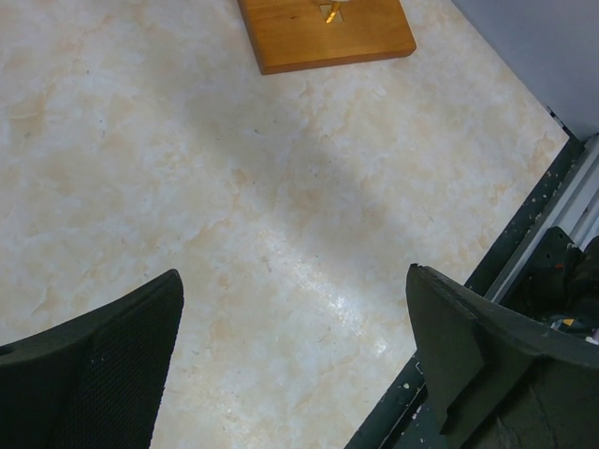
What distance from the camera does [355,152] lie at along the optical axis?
19.13 inches

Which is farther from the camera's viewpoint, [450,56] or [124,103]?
[450,56]

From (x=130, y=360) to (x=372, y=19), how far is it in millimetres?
524

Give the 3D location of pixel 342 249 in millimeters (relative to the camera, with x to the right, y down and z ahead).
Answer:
(48, 28, 455)

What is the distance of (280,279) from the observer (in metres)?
0.43

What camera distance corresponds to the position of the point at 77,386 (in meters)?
0.07

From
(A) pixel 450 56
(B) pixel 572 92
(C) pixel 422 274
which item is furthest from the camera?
(B) pixel 572 92

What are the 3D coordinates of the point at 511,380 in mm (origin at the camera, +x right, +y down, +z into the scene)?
(41, 30, 78)

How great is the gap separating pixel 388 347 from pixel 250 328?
15.7 centimetres

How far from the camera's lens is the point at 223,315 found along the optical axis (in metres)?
0.40

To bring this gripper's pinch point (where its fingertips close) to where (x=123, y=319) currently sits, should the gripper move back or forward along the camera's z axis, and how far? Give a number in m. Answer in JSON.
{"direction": "back", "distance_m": 0.053}

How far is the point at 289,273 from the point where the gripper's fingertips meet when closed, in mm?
283

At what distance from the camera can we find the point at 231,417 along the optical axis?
38.4 cm

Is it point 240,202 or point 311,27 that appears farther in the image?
point 311,27

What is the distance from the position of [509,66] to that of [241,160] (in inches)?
17.74

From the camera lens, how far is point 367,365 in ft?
1.43

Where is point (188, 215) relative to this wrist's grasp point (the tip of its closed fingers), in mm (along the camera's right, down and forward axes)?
(-113, -28, 261)

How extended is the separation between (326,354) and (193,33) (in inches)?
15.10

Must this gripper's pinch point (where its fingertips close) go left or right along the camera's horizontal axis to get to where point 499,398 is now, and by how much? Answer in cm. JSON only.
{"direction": "right", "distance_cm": 4.1}

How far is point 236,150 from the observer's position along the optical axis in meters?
0.44

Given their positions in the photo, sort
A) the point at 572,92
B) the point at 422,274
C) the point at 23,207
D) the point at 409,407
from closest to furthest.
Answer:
1. the point at 422,274
2. the point at 23,207
3. the point at 409,407
4. the point at 572,92

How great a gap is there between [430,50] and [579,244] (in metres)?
0.34

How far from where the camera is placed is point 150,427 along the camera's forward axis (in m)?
0.11

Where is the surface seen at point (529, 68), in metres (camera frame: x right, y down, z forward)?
(0.354, -0.240, 0.618)

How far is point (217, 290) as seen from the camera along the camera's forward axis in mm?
404

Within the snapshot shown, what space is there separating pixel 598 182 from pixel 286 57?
50.3 centimetres

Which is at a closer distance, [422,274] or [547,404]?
[547,404]
